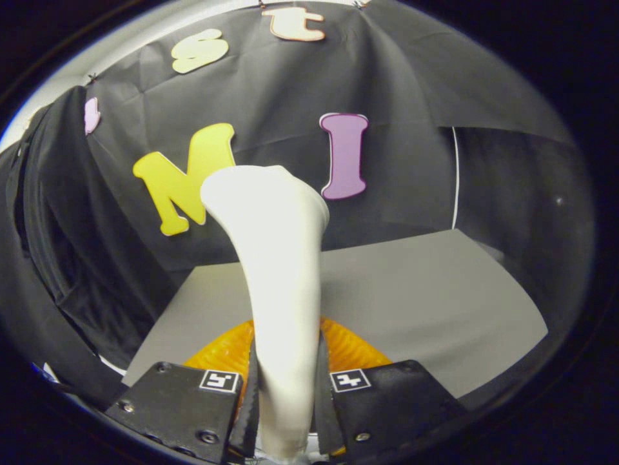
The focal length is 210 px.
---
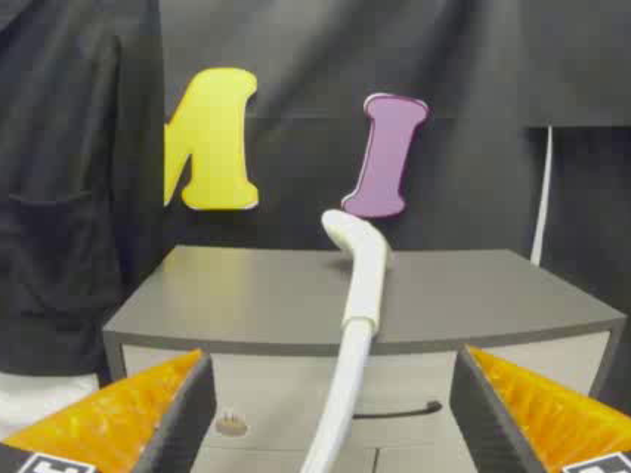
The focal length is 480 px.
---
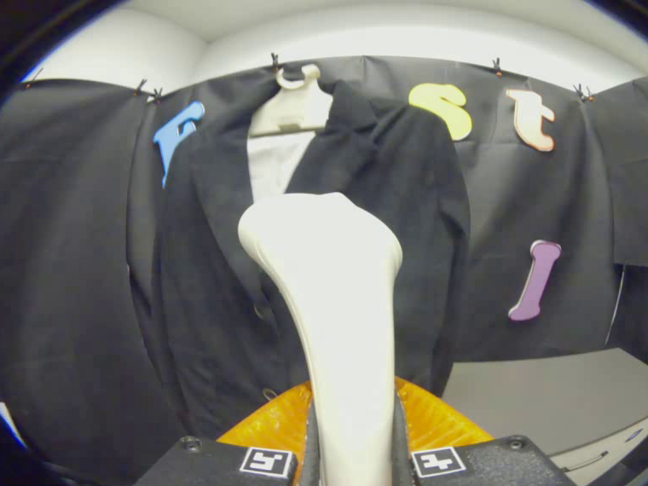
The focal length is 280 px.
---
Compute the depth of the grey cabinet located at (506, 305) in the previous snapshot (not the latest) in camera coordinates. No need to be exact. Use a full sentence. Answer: The depth of the grey cabinet located at (506, 305) in the previous snapshot (not the latest) is 52 cm.
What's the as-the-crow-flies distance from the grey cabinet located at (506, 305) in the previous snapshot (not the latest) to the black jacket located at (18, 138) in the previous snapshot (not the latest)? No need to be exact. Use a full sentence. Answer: The estimated distance from the black jacket located at (18, 138) in the previous snapshot (not the latest) to the grey cabinet located at (506, 305) in the previous snapshot (not the latest) is 60 cm.
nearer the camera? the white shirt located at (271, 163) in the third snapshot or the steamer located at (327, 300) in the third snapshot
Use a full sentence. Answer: Of the white shirt located at (271, 163) in the third snapshot and the steamer located at (327, 300) in the third snapshot, the camera is closer to the steamer.
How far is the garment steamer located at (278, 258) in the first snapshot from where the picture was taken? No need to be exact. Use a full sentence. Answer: From the lens, the garment steamer located at (278, 258) in the first snapshot is about 12 cm away.
